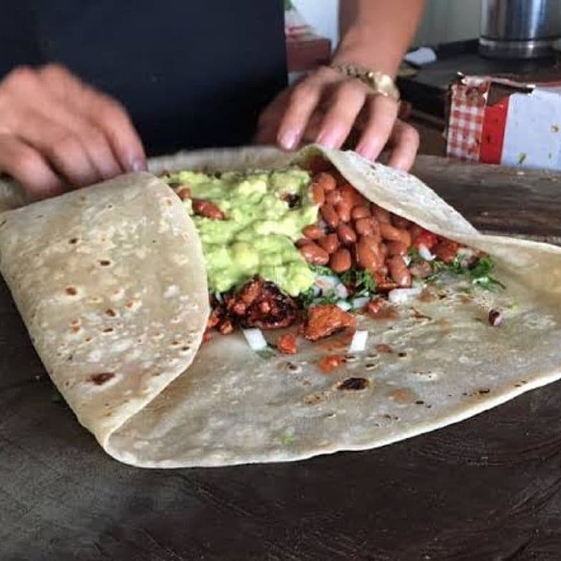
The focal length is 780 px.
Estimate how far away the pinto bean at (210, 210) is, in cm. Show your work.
Edges: (191, 205), (223, 212)
Physical size ≈ 2.0 cm
Size in pixels = sqrt((223 - 191)^2 + (212 - 205)^2) = 33 px
Depth = focal length * physical size / size in pixels = 780 * 2.0 / 33 = 47.3 cm
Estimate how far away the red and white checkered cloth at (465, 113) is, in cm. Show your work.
Edges: (472, 76), (458, 158)
Physical size ≈ 7.1 cm
Size in pixels = sqrt((472 - 458)^2 + (158 - 76)^2) = 83 px
Depth = focal length * physical size / size in pixels = 780 * 7.1 / 83 = 66.7 cm
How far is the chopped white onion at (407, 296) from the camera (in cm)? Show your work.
Edges: (388, 295), (421, 292)
Physical size ≈ 2.1 cm
Size in pixels = sqrt((421 - 388)^2 + (295 - 292)^2) = 33 px
Depth = focal length * physical size / size in pixels = 780 * 2.1 / 33 = 49.6 cm
